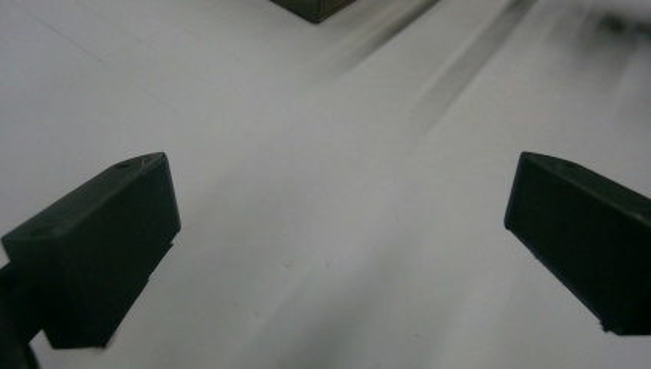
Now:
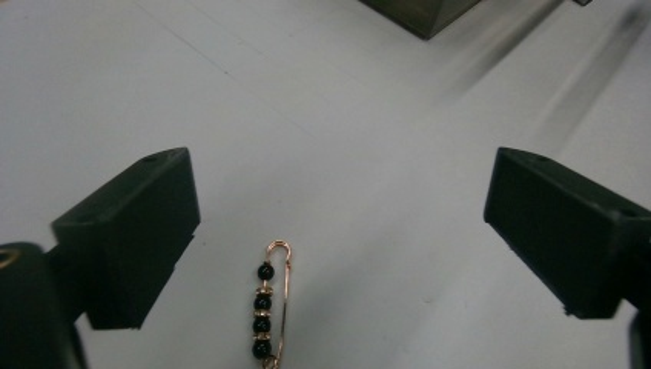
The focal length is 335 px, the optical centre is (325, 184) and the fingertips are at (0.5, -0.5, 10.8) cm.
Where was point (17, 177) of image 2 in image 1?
out of view
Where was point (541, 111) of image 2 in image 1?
[425, 83]
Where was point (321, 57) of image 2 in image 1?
[206, 43]
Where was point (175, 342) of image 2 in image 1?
out of view
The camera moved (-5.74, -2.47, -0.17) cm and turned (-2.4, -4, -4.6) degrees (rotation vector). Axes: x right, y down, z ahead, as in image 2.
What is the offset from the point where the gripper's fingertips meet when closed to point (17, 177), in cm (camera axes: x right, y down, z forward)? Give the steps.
In image 1: out of view, so can't triangulate
Depth by eye: about 16.6 cm
Right of the camera: about -15.5 cm
Down from the camera: about -0.4 cm
From the fingertips = (right, down, depth) - fingertips = (-15.5, -0.4, 16.6) - (0.5, -0.5, 10.8) = (-16.0, 0.1, 5.8) cm
Would closing now pinch that exact spot? no
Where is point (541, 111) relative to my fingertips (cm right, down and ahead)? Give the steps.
In image 1: (425, 83)
Lens distortion: small
Corrected for the turn = (425, 83) rotated by (2.4, 4, 4.6) degrees = (461, 74)
Shift in x = 461 - 541 = -80 px
Pixels from centre = 461 - 325 = 136 px
Depth = (focal length * move right - pixels from centre * move ahead) / shift = (335 * (-5.74) - 136 * (-0.17)) / (-80) = (-1922.9 - (-23.12)) / (-80) = -1899.78 / (-80) = 23.7 cm
Right of the camera: about 15.4 cm
Down from the camera: about -5.3 cm
From the fingertips = (right, down, depth) - fingertips = (15.4, -5.3, 23.7) - (0.5, -0.5, 10.8) = (14.9, -4.8, 12.9) cm
Would closing now pinch that exact spot? no
